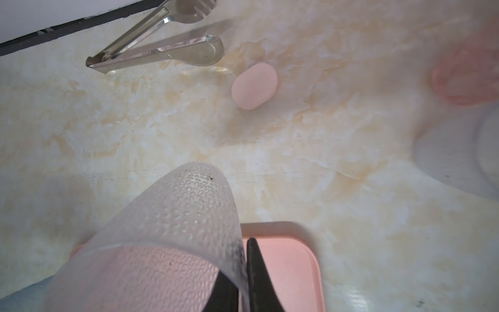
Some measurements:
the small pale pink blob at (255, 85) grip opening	5.9 centimetres
